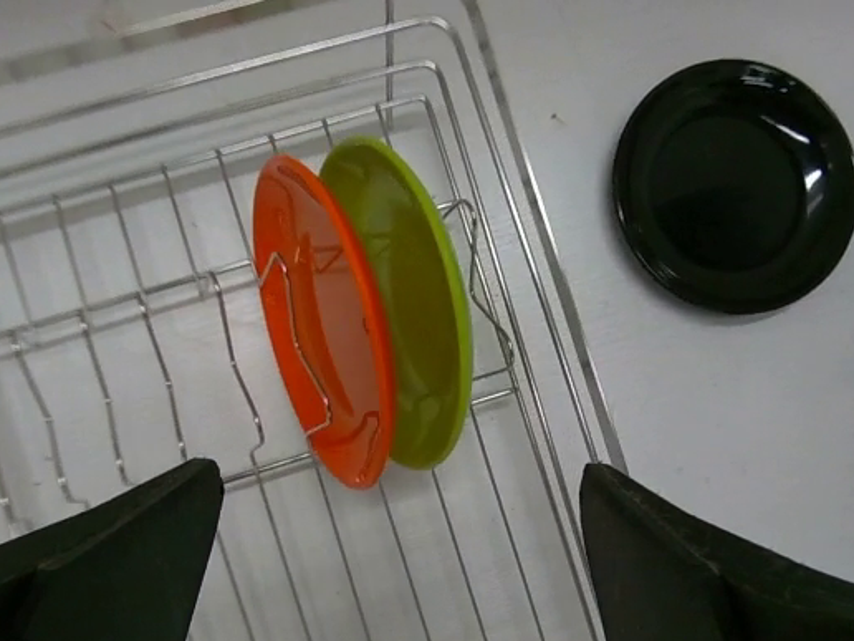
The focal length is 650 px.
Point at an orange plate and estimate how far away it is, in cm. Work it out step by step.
Location: (326, 323)
Edges: (282, 154), (370, 485)
Apparent size = sqrt((370 - 282)**2 + (485 - 154)**2) = 342 px
Real size ~ 14.1 cm
Depth = focal length * real size / apparent size = 650 * 14.1 / 342 = 26.8 cm
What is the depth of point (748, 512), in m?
0.39
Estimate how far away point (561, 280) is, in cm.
38.6
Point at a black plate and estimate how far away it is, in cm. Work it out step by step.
Location: (735, 173)
Edges: (735, 60), (735, 312)
Apparent size = 312 - 60 = 252 px
Real size ~ 14.8 cm
Depth = focal length * real size / apparent size = 650 * 14.8 / 252 = 38.2 cm
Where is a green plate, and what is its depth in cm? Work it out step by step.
Location: (383, 197)
Edges: (369, 137), (448, 452)
Apparent size = sqrt((448 - 369)**2 + (452 - 137)**2) = 325 px
Real size ~ 13.0 cm
Depth = focal length * real size / apparent size = 650 * 13.0 / 325 = 26.0 cm
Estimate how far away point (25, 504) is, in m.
0.36
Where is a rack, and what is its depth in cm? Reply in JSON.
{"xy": [393, 638], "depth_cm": 37.3}
